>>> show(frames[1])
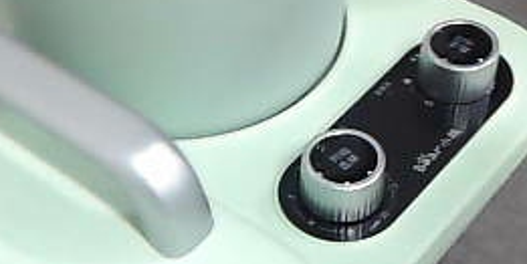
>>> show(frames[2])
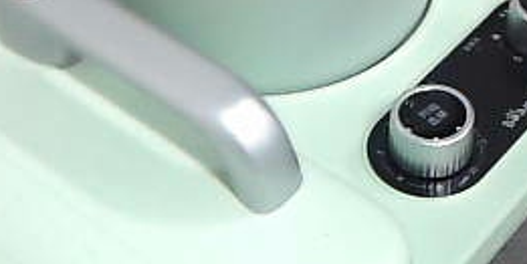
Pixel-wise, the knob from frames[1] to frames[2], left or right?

Right

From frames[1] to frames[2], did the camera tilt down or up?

Down

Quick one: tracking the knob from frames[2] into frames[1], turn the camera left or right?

Left

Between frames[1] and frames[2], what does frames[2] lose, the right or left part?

Right

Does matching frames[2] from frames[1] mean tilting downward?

Yes

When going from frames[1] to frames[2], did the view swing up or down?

Down

